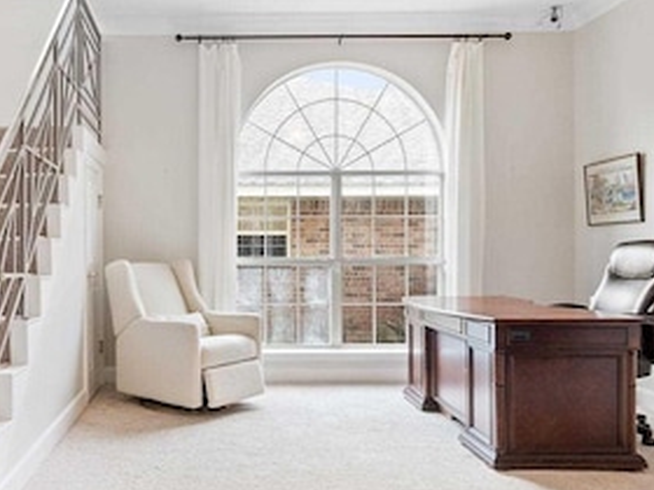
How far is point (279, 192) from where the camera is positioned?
5.79 metres

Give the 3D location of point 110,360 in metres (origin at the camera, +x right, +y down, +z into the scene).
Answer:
(-1.68, 0.90, 5.09)

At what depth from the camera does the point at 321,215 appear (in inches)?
230

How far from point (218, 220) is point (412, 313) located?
5.31 ft

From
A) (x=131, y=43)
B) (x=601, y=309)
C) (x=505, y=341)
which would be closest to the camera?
(x=505, y=341)

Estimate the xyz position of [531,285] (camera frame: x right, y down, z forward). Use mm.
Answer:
(1584, 332, 5942)

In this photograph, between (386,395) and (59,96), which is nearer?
(59,96)

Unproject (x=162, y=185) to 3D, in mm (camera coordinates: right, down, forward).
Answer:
(-1343, -482, 5391)

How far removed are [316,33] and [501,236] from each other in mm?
2213

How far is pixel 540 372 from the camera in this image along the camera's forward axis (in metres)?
3.53

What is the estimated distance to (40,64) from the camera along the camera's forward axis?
3484 millimetres

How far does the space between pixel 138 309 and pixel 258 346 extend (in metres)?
0.88

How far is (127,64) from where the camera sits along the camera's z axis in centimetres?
534

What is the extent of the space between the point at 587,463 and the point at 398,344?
242 cm

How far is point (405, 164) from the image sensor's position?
5.97 metres

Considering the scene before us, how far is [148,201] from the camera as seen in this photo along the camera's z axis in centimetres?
537

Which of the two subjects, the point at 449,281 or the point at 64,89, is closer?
the point at 64,89

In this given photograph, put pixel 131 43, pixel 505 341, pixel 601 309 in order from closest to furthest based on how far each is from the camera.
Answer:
pixel 505 341, pixel 601 309, pixel 131 43

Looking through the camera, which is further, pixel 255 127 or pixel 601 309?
pixel 255 127

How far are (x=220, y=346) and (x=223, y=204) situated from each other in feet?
4.43

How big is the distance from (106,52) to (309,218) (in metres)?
2.15

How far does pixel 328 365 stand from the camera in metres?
5.56

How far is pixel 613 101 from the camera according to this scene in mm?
5503
